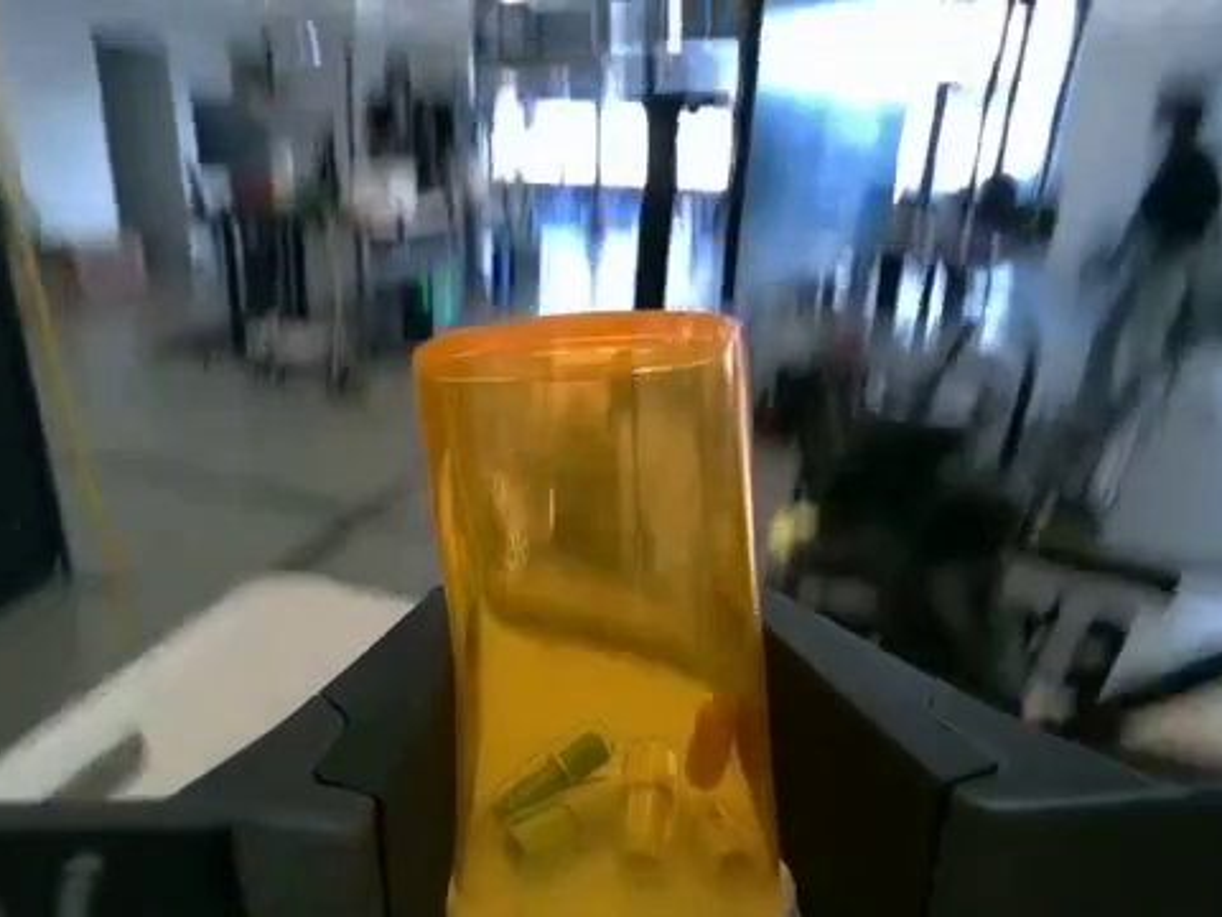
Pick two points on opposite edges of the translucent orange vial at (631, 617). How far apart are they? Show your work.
True size ~ 3.3 cm
Endpoints: (450, 628), (757, 610)
Size in the image = sqrt((757 - 450)**2 + (628 - 610)**2) = 308 px
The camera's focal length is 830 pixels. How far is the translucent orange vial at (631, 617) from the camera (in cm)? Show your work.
Distance = focal length * true size / size in the image = 830 * 3.3 / 308 = 8.9 cm
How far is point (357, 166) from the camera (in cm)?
405.0
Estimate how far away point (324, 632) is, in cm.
45.5
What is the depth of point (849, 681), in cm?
7.6
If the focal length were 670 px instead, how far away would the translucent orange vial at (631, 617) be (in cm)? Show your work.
Distance = focal length * true size / size in the image = 670 * 3.3 / 308 = 7.2 cm
